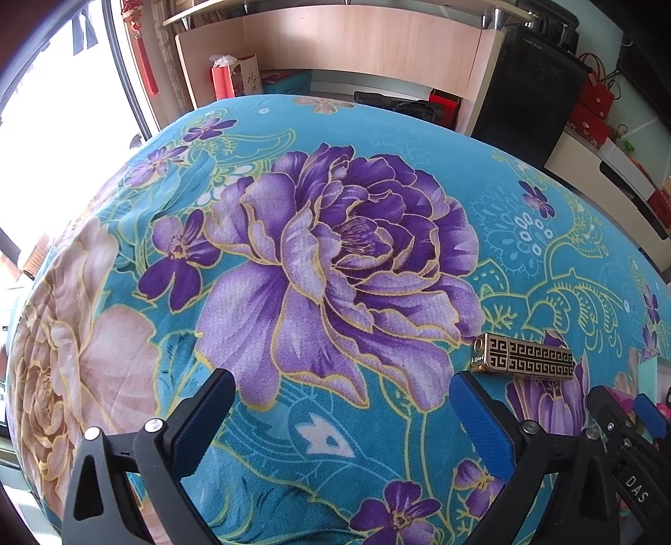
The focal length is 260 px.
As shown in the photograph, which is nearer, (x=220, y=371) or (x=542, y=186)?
(x=220, y=371)

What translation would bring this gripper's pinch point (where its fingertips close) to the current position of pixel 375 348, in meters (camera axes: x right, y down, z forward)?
(0.018, -0.007, 0.000)

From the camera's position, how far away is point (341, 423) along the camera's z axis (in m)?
0.113

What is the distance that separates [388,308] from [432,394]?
5.3 centimetres

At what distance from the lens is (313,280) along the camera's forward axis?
0.146 meters

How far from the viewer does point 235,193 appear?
17.6cm

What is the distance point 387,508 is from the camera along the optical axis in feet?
0.301

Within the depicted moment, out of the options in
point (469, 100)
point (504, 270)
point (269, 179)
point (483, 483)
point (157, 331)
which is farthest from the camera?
point (469, 100)

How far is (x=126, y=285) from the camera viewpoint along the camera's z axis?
13.8 cm

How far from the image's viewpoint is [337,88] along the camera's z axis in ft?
3.858

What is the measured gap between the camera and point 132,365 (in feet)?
0.382

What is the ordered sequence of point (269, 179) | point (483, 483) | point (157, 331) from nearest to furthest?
1. point (483, 483)
2. point (157, 331)
3. point (269, 179)

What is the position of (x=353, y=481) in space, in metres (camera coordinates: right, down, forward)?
(0.006, 0.088, 0.099)

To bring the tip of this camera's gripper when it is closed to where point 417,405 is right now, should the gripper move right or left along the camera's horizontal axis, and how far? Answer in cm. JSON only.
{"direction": "right", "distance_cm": 4.0}

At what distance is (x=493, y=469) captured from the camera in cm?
6.2

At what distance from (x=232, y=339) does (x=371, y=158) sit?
0.180 m

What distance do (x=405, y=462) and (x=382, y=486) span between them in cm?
1.6

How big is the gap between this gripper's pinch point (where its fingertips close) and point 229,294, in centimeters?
7.5

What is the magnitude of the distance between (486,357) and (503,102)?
1.133m

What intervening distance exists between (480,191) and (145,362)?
0.280 m

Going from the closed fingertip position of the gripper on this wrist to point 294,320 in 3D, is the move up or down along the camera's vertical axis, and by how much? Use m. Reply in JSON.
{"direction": "up", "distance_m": 0.022}

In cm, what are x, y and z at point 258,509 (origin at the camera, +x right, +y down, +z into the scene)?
(-4.0, 10.4, 8.8)

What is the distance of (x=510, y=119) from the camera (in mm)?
702

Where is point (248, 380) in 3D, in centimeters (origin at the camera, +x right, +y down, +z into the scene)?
(-4.7, 4.3, 12.0)

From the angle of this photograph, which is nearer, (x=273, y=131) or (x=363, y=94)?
(x=273, y=131)

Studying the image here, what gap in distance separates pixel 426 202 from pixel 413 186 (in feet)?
0.063
